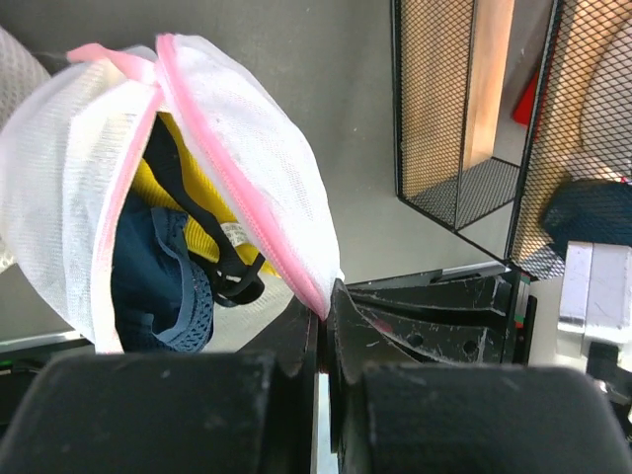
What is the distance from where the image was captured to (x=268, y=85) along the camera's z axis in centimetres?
31.9

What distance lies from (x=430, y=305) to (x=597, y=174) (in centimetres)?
19.1

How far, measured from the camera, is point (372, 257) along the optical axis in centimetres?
49.4

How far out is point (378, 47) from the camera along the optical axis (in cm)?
35.9

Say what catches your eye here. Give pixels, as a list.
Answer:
- bra (196,195)

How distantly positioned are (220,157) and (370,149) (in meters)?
0.317

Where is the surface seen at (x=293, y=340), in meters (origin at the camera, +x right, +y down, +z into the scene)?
(-0.006, 0.023, 0.087)

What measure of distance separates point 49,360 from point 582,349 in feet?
1.214

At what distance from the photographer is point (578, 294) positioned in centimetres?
15.0

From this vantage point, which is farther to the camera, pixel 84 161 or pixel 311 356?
pixel 84 161

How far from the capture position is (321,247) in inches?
4.91

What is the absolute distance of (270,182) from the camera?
0.119 metres

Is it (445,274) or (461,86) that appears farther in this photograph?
(445,274)

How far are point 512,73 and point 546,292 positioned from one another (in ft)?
1.247

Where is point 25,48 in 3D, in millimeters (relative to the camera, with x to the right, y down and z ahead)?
(-173, -110, 223)

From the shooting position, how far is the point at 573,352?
0.490ft

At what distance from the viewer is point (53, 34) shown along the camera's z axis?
0.232 m

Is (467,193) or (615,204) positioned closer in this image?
(615,204)
